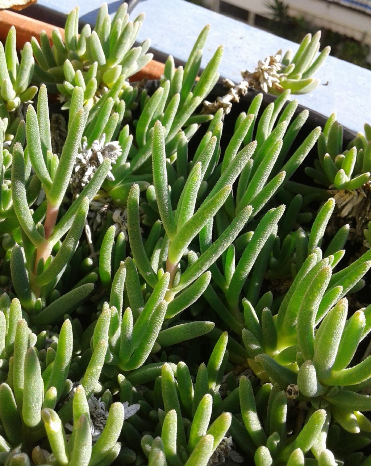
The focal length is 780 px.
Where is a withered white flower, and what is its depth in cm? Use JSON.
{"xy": [102, 415], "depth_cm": 22.1}
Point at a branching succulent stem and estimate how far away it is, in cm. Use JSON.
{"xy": [50, 220], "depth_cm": 25.6}
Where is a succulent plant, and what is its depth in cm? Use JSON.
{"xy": [91, 55], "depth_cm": 32.3}
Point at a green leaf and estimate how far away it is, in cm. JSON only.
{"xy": [162, 181], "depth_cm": 24.2}
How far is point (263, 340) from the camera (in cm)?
24.4
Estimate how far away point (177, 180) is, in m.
0.282
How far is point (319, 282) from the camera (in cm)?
21.5
